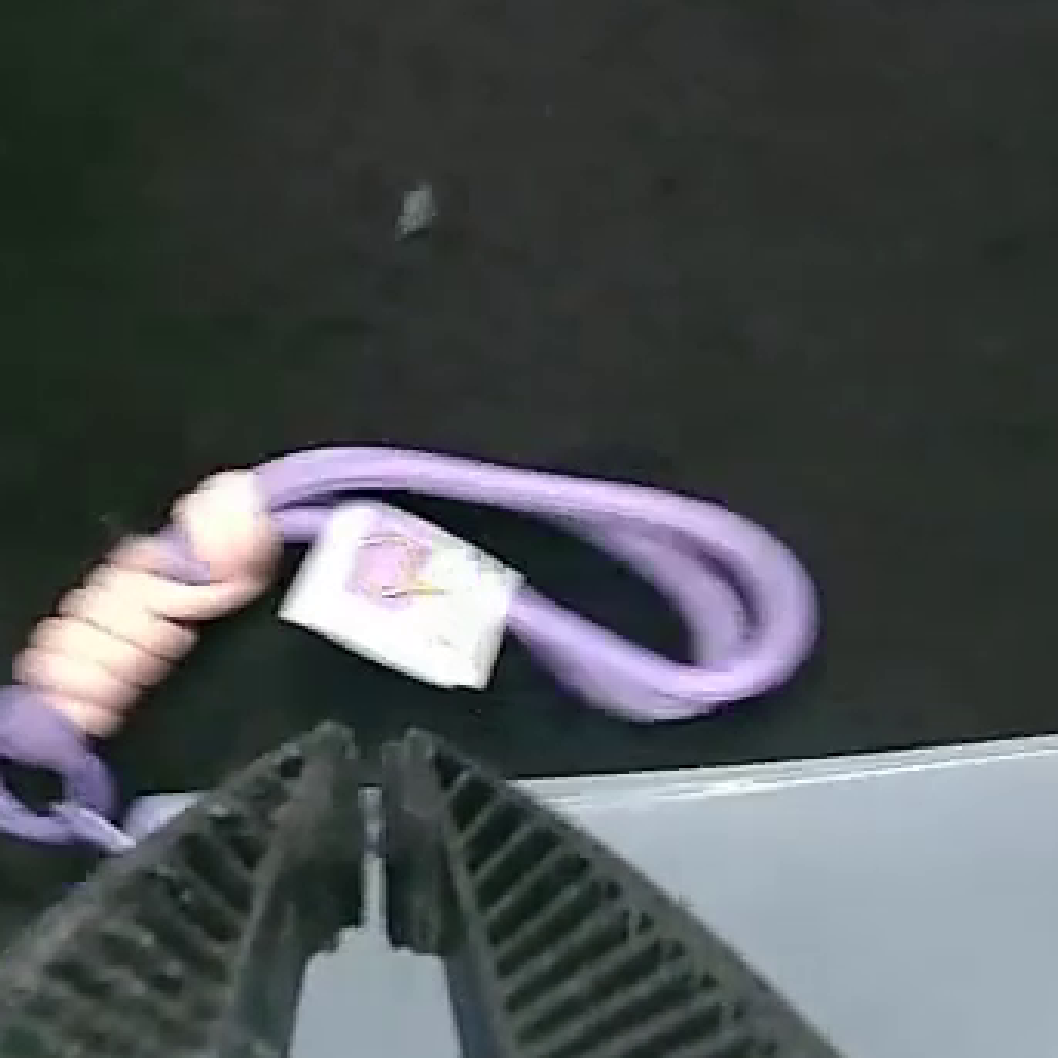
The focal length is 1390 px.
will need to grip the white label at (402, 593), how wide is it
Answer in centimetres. Approximately 2.4 cm
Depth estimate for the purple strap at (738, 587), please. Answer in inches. Approximately 9.4 in
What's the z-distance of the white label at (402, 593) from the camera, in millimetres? Approximately 227 mm
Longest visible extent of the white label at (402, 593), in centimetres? Approximately 3.4 cm
